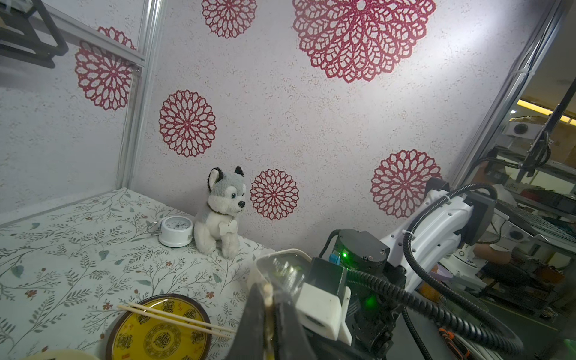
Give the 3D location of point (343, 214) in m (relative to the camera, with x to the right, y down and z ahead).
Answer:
(0.236, 0.117, 0.682)

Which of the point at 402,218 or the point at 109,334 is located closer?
the point at 109,334

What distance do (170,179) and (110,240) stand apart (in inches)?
11.44

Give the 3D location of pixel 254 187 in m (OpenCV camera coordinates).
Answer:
(-0.070, 0.031, 0.706)

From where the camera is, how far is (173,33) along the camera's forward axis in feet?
2.115

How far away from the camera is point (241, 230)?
2.438 ft

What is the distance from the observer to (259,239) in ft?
2.431

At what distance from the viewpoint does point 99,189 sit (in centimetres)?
65.6

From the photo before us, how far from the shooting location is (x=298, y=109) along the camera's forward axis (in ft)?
2.091

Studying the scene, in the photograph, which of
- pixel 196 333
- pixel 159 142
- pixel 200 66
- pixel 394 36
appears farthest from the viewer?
pixel 159 142

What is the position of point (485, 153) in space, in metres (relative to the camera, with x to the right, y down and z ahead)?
(0.617, -0.066, 0.586)

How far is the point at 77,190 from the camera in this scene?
58.6 cm

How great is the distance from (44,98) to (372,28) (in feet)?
2.744

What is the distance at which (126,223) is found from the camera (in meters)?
0.553

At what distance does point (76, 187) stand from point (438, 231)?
0.861m

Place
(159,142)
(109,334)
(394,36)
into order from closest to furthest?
(109,334) < (394,36) < (159,142)

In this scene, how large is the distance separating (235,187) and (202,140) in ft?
0.860

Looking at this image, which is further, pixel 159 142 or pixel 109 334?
pixel 159 142

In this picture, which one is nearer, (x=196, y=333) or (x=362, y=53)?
(x=196, y=333)

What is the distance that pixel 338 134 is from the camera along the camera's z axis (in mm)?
636

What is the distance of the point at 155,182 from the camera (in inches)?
29.62

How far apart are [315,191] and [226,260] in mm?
343

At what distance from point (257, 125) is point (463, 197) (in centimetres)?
53.1
